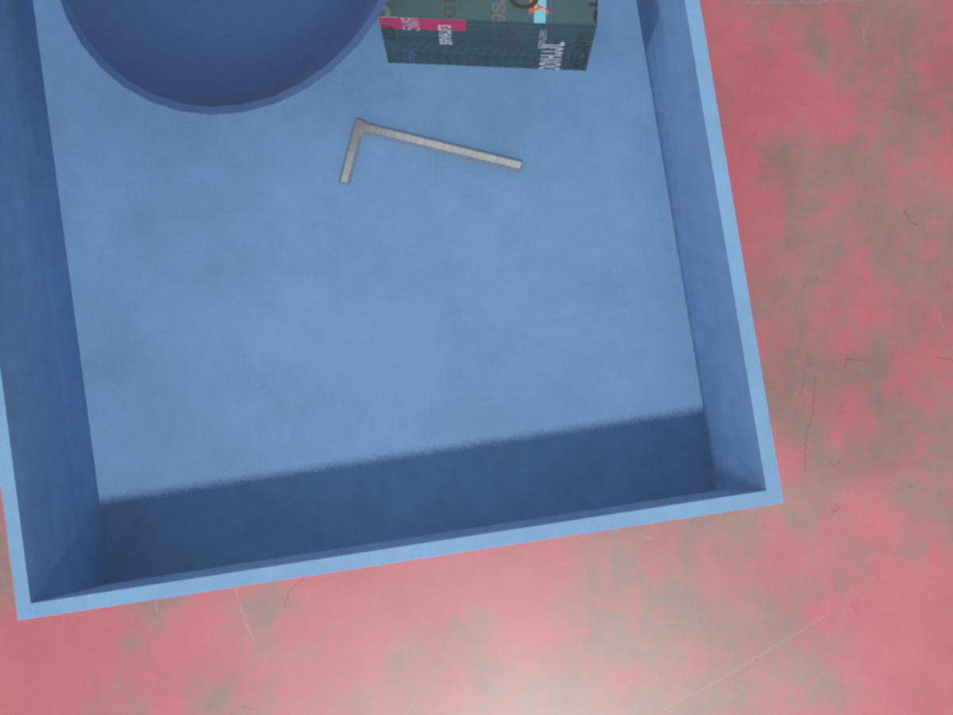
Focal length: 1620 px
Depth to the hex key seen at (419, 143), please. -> I'd estimate 671 millimeters.
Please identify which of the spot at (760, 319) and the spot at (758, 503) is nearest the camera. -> I'd say the spot at (758, 503).
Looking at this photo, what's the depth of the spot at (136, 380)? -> Somewhere near 668 millimeters.
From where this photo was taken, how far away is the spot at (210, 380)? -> Approximately 668 millimeters.
